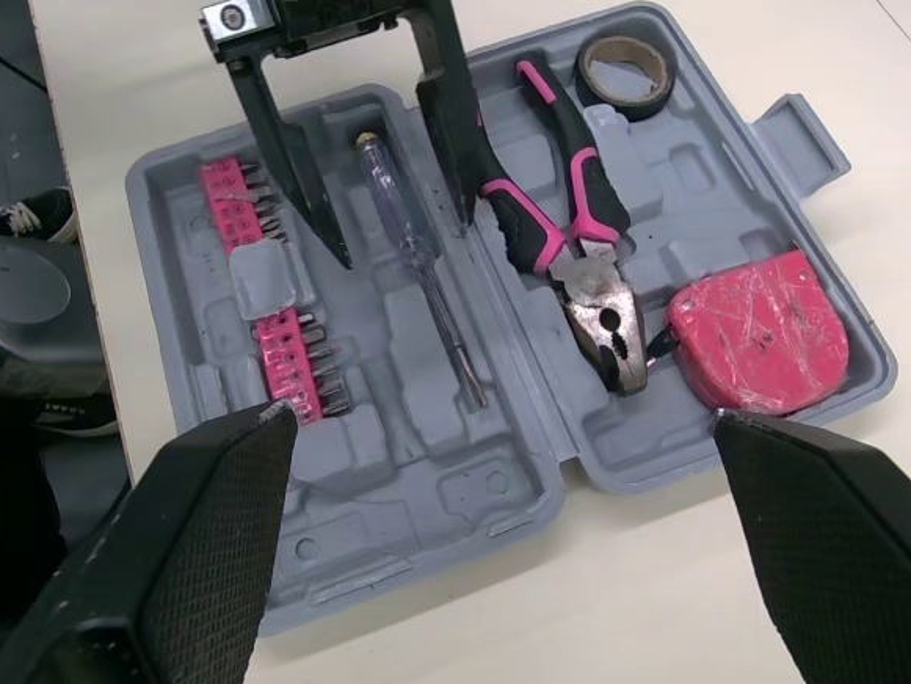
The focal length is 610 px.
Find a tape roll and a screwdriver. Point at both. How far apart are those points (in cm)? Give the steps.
Tape roll: at (615, 50), depth ~ 27.0 cm
Screwdriver: at (375, 160), depth ~ 24.9 cm
Offset in the image plane ~ 11.8 cm
Depth offset = 27.0 - 24.9 = 2.1 cm
Distance = sqrt(offset in the image plane**2 + depth offset**2) = sqrt(11.8**2 + 2.1**2) = 12.0 cm
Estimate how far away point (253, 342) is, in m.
0.23
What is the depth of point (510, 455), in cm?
22.0
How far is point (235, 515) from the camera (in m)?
0.07
